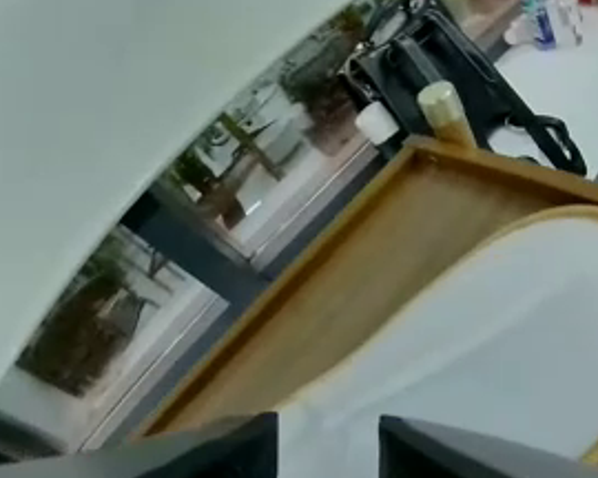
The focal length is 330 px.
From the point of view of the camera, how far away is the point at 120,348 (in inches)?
38.03

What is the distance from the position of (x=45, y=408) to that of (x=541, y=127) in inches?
65.31

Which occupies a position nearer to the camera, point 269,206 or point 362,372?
point 362,372

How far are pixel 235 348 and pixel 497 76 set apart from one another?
63.5 cm

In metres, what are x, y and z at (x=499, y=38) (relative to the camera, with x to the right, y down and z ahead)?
(0.561, -0.583, 0.789)

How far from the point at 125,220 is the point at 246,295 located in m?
0.30

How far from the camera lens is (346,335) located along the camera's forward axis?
205 millimetres

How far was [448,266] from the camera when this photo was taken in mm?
185

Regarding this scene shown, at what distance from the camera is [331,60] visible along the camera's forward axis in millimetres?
868

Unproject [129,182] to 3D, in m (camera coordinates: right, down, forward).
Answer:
(-0.276, -0.093, 0.518)

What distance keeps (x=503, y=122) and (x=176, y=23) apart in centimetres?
65.0

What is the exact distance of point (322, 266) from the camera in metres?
0.25

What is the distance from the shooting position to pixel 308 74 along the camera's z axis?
887 millimetres

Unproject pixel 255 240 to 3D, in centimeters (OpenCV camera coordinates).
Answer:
(-11.5, 0.3, 89.0)

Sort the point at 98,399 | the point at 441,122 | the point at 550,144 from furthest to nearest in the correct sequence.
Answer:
the point at 98,399 → the point at 550,144 → the point at 441,122

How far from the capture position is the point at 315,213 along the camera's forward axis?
0.79 meters

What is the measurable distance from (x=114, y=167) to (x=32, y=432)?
1.04 metres

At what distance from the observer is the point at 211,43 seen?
19.18 inches

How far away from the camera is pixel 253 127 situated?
3.004 feet

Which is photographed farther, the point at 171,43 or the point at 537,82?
the point at 537,82

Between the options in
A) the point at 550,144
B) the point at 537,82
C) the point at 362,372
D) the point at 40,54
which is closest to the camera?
the point at 362,372

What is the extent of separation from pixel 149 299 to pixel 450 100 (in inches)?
37.71

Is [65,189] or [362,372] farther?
[65,189]
